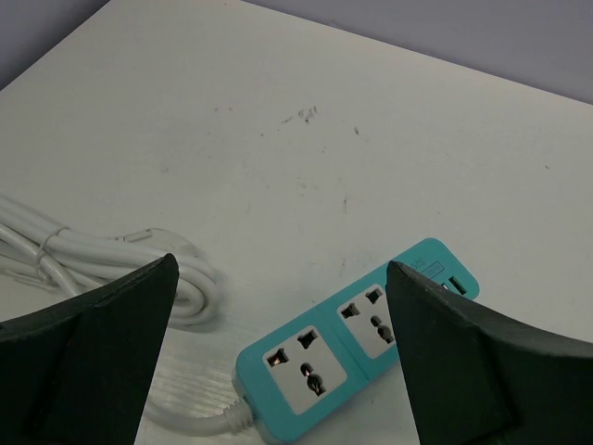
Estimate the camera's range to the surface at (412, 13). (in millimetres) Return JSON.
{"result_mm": 400}

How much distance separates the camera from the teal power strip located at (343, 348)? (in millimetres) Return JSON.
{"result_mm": 195}

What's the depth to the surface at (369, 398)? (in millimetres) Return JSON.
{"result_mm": 213}

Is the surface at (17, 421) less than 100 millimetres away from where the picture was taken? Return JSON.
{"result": true}

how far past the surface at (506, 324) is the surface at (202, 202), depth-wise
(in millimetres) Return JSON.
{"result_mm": 186}

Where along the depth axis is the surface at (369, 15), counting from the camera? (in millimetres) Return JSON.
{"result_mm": 413}

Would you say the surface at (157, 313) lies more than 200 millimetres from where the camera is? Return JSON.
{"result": false}

